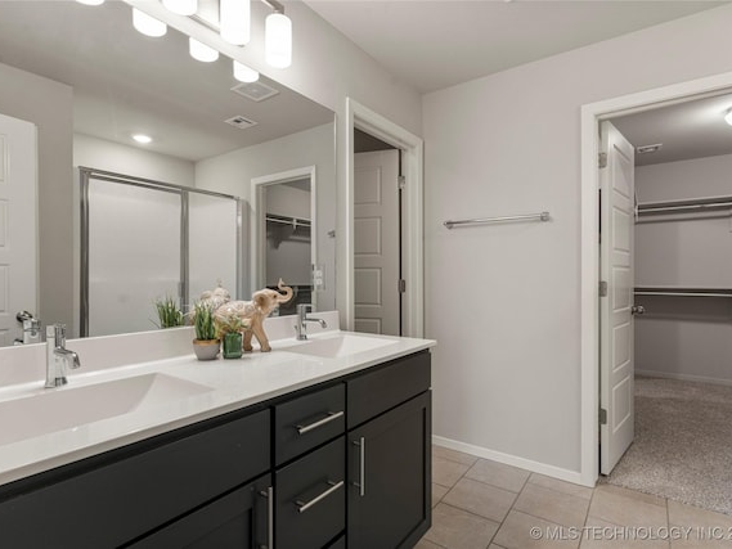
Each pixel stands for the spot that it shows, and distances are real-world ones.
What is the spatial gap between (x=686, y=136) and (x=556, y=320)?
257cm

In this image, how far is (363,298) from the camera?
2.87 metres

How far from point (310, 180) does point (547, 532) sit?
1952 mm

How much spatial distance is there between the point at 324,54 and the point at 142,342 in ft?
5.20

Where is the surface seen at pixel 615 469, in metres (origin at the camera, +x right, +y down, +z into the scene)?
(1.45, 1.14, 2.38)

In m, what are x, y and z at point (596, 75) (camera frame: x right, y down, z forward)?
(1.25, -1.08, 2.23)

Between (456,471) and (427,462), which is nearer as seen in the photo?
(427,462)

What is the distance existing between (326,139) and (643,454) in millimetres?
2714

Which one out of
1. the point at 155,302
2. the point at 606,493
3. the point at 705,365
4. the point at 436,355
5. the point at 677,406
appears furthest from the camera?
the point at 705,365

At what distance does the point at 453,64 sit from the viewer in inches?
95.5

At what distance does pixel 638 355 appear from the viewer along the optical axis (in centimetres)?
466

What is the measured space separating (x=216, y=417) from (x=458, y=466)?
6.63 feet

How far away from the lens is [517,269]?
247 cm

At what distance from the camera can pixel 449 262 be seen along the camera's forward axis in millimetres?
2712

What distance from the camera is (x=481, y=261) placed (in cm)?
259

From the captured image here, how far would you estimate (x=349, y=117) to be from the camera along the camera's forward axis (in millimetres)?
2125

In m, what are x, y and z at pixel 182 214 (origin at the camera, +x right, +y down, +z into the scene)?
(-0.67, -0.22, 1.43)

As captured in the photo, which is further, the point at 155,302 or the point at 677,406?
the point at 677,406

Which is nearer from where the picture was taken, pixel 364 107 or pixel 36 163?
pixel 36 163

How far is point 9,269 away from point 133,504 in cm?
74

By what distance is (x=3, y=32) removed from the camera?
102 centimetres

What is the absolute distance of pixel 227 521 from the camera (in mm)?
869

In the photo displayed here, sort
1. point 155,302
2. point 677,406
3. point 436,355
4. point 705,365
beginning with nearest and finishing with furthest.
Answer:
point 155,302
point 436,355
point 677,406
point 705,365
